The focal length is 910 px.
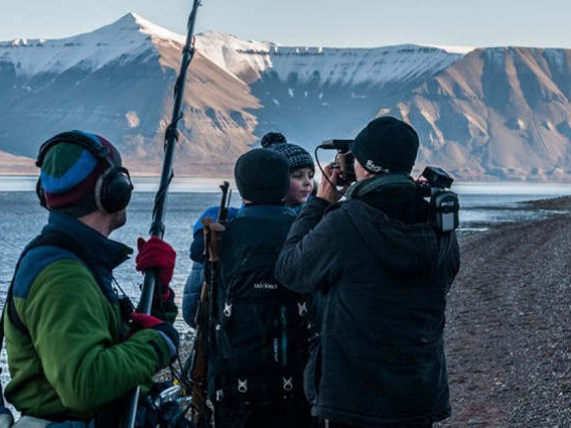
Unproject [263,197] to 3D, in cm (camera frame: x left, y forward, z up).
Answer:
(12, 481, 9)

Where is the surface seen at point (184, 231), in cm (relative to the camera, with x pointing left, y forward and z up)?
(782, 7032, -133)

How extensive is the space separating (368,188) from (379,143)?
0.23 metres

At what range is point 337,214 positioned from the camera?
390 centimetres

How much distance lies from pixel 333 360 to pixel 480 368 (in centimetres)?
774

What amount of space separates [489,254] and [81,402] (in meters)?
29.0

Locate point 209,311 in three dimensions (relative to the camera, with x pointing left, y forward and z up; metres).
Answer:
(0.40, 4.75, -0.51)

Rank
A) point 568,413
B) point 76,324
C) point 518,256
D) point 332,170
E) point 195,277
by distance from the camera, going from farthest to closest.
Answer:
1. point 518,256
2. point 568,413
3. point 195,277
4. point 332,170
5. point 76,324

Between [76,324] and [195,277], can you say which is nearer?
[76,324]

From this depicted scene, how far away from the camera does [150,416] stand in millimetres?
3295

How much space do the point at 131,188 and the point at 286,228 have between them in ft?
5.17

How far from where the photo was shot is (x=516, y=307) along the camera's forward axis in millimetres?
16499

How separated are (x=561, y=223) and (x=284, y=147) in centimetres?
4346

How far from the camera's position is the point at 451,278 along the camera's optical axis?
417 cm

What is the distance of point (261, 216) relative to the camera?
4737 millimetres

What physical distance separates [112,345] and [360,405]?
1308 millimetres

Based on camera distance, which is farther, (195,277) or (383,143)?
(195,277)

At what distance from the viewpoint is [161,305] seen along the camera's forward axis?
11.6 ft

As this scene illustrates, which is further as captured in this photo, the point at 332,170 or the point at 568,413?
the point at 568,413

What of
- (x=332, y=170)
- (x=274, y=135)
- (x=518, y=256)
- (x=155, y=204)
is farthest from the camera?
(x=518, y=256)

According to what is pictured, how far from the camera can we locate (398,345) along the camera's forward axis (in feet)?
12.8

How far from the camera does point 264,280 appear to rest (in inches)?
179

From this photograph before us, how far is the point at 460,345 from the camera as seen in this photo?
13.0 meters
